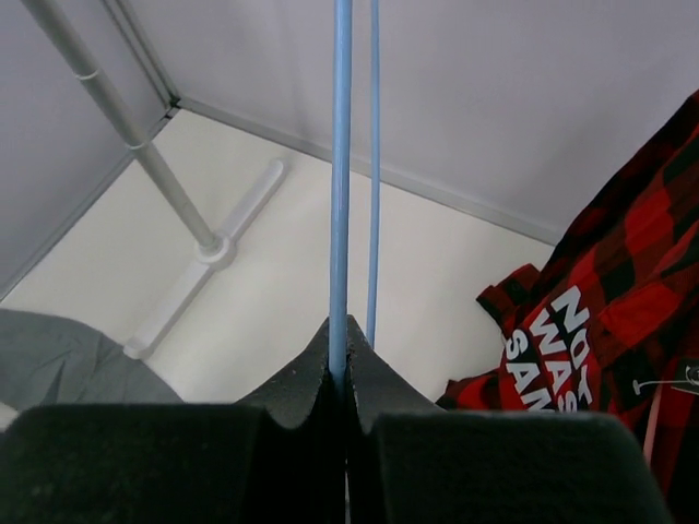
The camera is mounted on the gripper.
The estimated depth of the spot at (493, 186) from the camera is 627 millimeters.
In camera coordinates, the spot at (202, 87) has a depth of 791 millimeters.
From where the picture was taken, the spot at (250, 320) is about 608 millimeters away.
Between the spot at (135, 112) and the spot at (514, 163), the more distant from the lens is the spot at (135, 112).
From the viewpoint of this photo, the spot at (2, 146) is 633 millimeters away.
